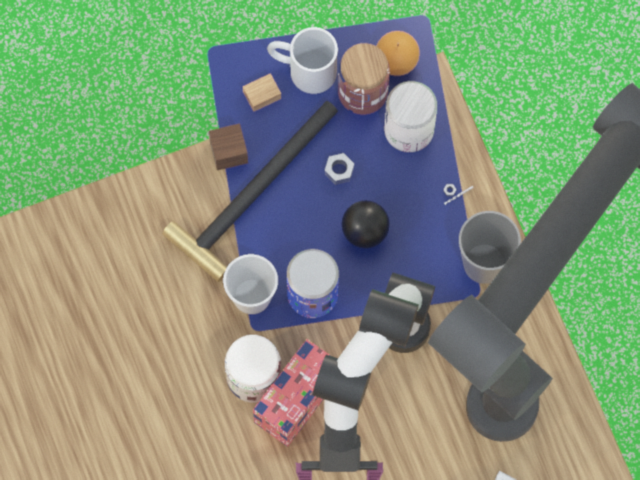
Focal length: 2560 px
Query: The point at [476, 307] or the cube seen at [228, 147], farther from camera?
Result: cube seen at [228, 147]
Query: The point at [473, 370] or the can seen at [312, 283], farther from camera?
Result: can seen at [312, 283]
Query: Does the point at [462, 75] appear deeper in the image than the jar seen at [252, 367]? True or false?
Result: true
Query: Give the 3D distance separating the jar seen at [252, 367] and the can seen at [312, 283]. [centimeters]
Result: 15
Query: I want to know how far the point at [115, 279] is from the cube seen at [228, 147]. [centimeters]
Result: 26
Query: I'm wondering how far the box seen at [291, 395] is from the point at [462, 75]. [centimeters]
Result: 109
